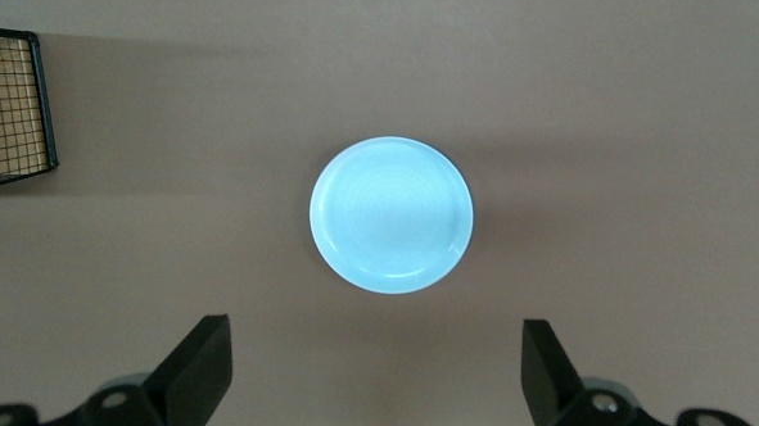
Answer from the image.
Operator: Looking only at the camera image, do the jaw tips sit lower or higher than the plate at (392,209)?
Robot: lower
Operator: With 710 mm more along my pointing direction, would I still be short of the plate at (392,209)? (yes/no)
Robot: no
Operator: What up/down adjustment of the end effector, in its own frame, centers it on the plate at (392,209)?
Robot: down: 57 mm
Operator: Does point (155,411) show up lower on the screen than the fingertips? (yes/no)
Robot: yes
